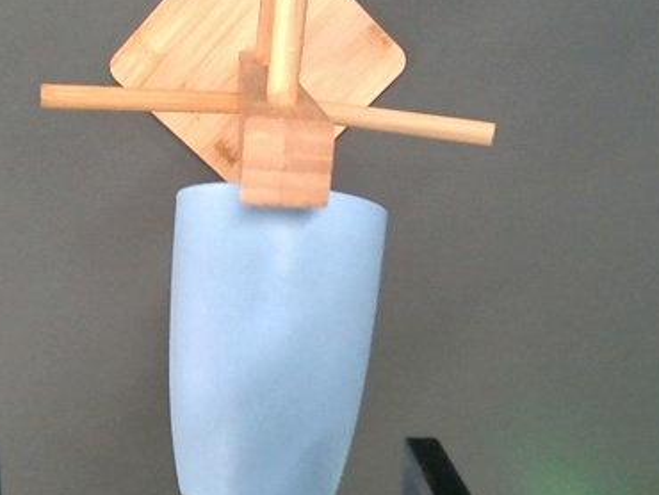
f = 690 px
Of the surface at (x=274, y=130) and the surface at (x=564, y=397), the surface at (x=564, y=397) is lower.
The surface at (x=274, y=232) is 33.2 cm above the table.
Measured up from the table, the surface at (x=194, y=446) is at 33.0 cm.
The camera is 53.3 cm above the table.
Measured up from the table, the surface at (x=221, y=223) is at 32.5 cm.
